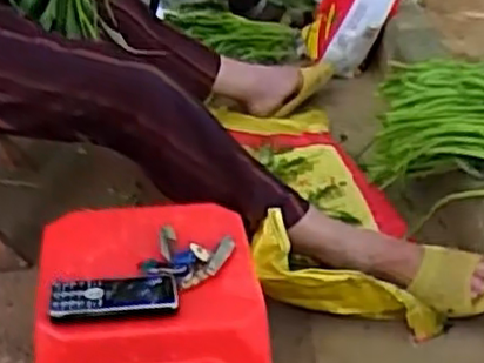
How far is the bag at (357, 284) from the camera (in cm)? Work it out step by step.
Edges: (258, 229), (429, 338)
Physical size ≈ 27.2 cm
Size in pixels = √((429 − 258)² + (338 − 229)²) = 203 px
Focal length ≈ 820 px
Depth = focal length × physical size / size in pixels = 820 × 27.2 / 203 = 109.9 cm
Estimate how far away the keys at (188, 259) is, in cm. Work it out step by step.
Edges: (160, 229), (230, 258)
Physical size ≈ 8.0 cm
Size in pixels = √((230 − 160)² + (258 − 229)²) = 76 px
Depth = focal length × physical size / size in pixels = 820 × 8.0 / 76 = 86.3 cm
